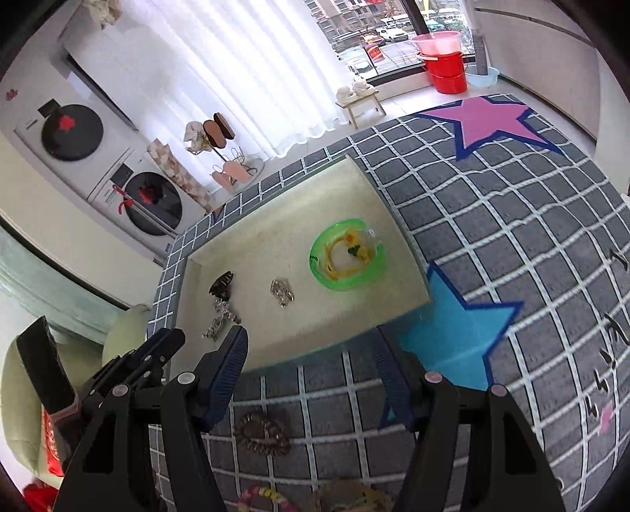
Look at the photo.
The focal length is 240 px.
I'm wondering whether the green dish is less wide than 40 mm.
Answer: no
